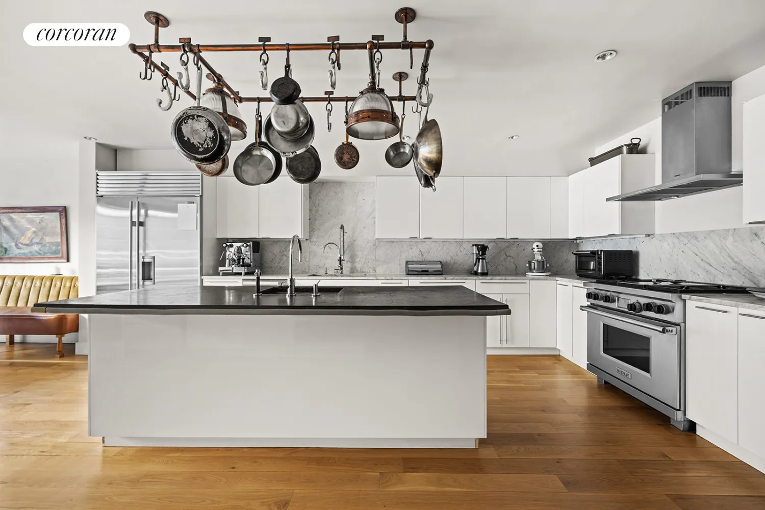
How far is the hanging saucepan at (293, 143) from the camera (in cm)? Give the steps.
Edge pixels: (262, 134), (314, 134)
Actual size: about 30.4 cm
Apparent size = 314 - 262 = 52 px
Focal length: about 440 px
Depth = focal length * actual size / apparent size = 440 * 30.4 / 52 = 257.2 cm
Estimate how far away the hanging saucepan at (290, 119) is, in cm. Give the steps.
Edge pixels: (270, 118), (309, 118)
Actual size: about 21.3 cm
Apparent size = 309 - 270 = 39 px
Depth = focal length * actual size / apparent size = 440 * 21.3 / 39 = 240.3 cm
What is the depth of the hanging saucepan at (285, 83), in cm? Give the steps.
Edge pixels: (286, 45), (299, 95)
Actual size: about 24.5 cm
Apparent size = sqrt((299 - 286)^2 + (95 - 45)^2) = 52 px
Depth = focal length * actual size / apparent size = 440 * 24.5 / 52 = 207.3 cm
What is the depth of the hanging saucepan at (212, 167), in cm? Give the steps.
Edge pixels: (196, 167), (228, 158)
Actual size: about 22.8 cm
Apparent size = sqrt((228 - 196)^2 + (167 - 158)^2) = 33 px
Depth = focal length * actual size / apparent size = 440 * 22.8 / 33 = 304.0 cm
